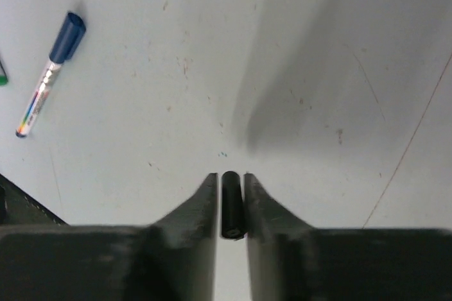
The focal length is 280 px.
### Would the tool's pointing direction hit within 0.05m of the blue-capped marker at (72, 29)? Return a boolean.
false

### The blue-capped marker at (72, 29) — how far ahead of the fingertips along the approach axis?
about 4.2in

